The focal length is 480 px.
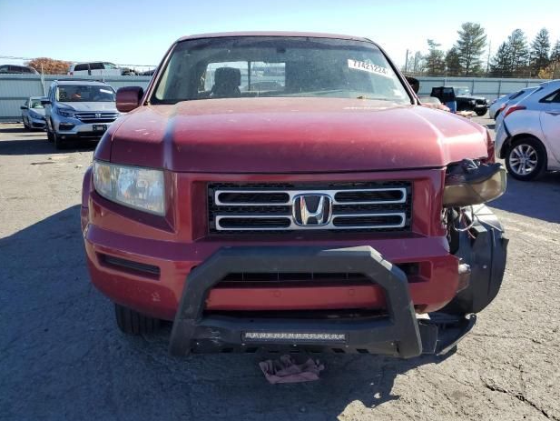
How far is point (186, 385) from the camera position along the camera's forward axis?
2464 millimetres

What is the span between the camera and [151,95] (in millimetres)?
3231

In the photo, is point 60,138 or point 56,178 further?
point 60,138

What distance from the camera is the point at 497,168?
2011 mm

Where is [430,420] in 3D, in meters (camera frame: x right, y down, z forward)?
(0.69, 0.96, 2.19)

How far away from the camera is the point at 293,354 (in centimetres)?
265

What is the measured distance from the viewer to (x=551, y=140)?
23.4ft

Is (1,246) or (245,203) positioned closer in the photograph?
(245,203)

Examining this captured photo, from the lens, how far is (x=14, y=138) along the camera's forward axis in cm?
1611

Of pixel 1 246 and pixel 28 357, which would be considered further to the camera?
pixel 1 246

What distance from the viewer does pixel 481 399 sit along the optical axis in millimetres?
2326

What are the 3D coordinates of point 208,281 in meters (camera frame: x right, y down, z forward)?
(-0.27, 0.27, 1.82)

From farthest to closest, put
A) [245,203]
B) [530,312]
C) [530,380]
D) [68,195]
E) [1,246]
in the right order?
1. [68,195]
2. [1,246]
3. [530,312]
4. [530,380]
5. [245,203]

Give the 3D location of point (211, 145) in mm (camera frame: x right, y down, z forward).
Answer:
(-279, -264, 1955)

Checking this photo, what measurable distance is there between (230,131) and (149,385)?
1383 mm

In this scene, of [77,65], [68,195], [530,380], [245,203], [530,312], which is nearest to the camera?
[245,203]

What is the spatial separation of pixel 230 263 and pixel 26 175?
846 cm

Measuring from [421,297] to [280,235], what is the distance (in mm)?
657

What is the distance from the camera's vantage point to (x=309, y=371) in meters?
2.52

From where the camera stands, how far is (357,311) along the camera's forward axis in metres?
2.01

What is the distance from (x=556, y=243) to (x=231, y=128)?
3973 millimetres

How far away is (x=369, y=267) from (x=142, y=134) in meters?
1.17

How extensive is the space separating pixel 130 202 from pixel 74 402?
40.7 inches
